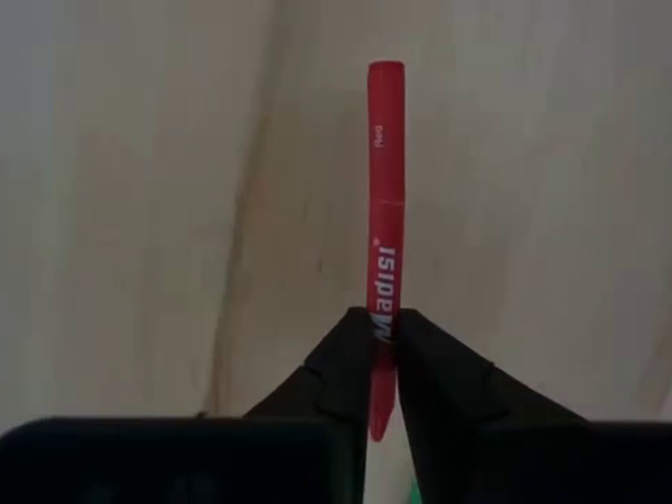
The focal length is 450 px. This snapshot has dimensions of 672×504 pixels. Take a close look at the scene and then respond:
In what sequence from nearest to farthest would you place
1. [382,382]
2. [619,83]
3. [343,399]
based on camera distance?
[343,399] < [382,382] < [619,83]

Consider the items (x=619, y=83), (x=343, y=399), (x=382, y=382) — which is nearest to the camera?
(x=343, y=399)

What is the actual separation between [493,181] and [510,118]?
0.018 metres

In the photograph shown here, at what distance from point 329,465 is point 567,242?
0.120 metres

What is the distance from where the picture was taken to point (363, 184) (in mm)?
123

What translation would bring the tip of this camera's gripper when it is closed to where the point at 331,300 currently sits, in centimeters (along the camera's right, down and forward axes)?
(-1.4, -0.6, 1.9)

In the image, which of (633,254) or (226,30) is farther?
(633,254)

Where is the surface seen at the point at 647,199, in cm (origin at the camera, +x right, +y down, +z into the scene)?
(9.3, -1.6, 13.1)

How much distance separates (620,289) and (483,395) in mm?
98

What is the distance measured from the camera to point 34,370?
124 millimetres

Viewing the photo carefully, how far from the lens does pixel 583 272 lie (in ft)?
0.439

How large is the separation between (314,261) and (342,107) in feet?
0.137

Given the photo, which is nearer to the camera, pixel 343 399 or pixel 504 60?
pixel 343 399

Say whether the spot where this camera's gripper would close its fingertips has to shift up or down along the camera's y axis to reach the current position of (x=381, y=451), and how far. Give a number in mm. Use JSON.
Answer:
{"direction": "down", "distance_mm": 41}

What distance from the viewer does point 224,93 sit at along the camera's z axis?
115 mm

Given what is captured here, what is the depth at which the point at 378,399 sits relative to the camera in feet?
0.335

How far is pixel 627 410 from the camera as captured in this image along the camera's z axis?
145 mm

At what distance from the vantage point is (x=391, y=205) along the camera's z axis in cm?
9.5

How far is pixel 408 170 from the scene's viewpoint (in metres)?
0.123

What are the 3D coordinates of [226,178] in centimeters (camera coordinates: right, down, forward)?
(-2.9, -1.9, 11.9)

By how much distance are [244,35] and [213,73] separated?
0.040 feet

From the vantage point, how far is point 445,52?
118mm

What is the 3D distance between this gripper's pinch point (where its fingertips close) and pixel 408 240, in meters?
0.030

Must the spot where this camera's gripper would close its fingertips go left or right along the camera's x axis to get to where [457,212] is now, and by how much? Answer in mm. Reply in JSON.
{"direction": "right", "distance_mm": 21}

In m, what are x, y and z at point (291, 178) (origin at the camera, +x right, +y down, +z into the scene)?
(-0.012, -0.020, 0.121)

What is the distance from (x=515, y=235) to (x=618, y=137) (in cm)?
4.0
